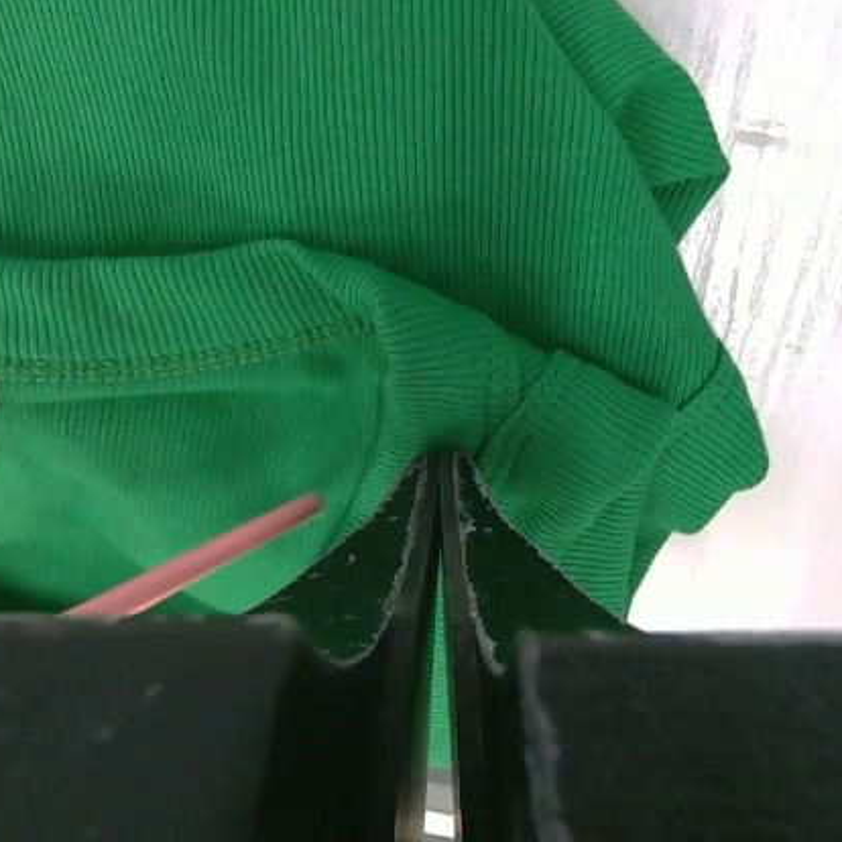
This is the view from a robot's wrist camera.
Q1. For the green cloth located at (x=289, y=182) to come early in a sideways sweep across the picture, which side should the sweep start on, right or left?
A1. left

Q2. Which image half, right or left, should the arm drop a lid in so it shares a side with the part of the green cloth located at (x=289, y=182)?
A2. left

